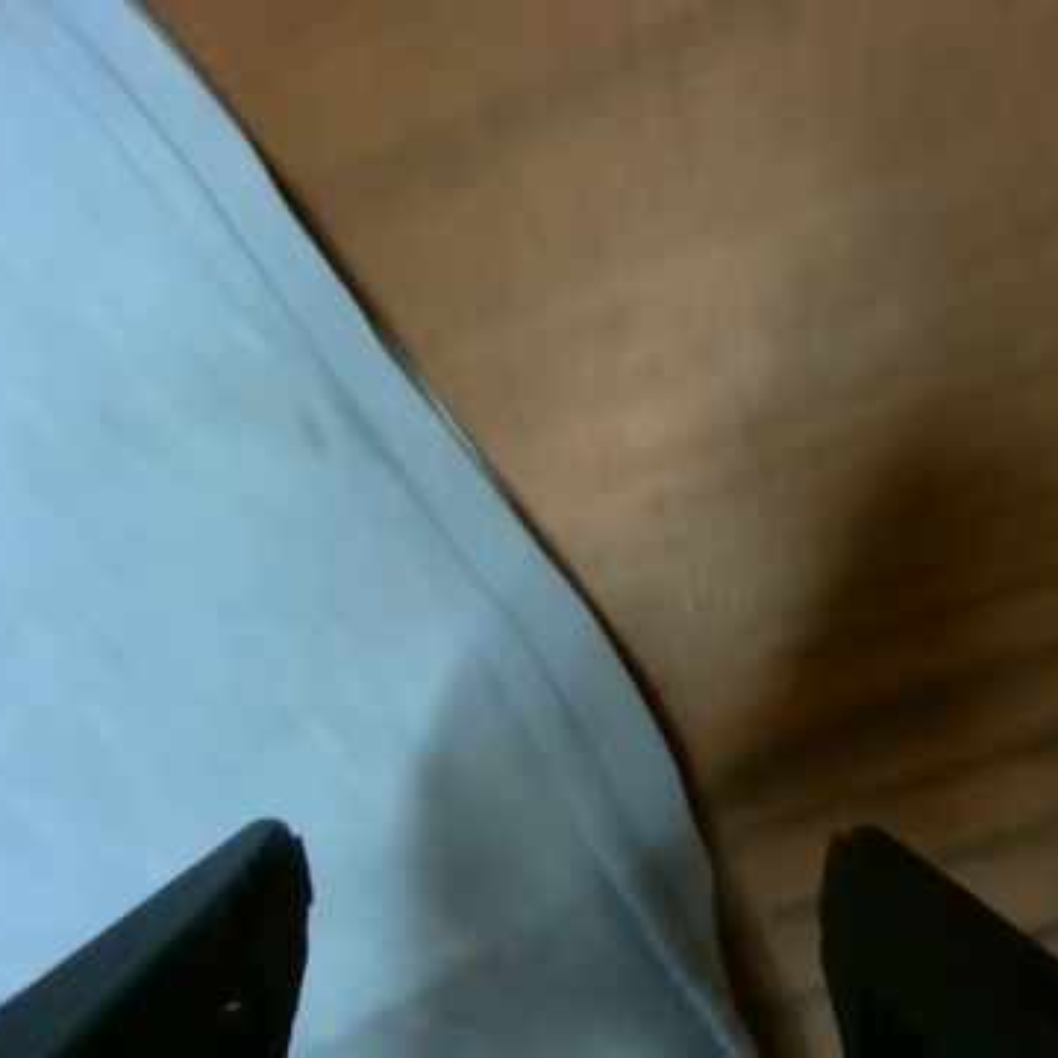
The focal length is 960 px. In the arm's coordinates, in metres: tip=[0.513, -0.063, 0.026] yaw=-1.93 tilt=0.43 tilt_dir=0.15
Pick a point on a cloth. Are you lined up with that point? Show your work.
Cloth: pixel (95, 586)
Where the gripper would land: (614, 775)
Error right in the image ≈ -0.080 m
Error up in the image ≈ 0.022 m
Image right, in the arm's axes = (cos(yaw), sin(yaw)) = (cos(-1.93), sin(-1.93)) = (-0.352, -0.936)
Image up, in the arm's axes = (-sin(yaw), cos(yaw)) = (0.936, -0.352)
Move = error right × image right + error up × image up = -0.080 × (-0.352, -0.936) + 0.022 × (0.936, -0.352) = (0.049, 0.067) m
Goal = tip + move = (0.513, -0.063) + (0.049, 0.067) = (0.562, 0.004) m
Length of the move = √(0.049² + 0.067²) = 0.083 m
Lined up (within 0.02 m)? 0.083 ≥ 0.02, so no
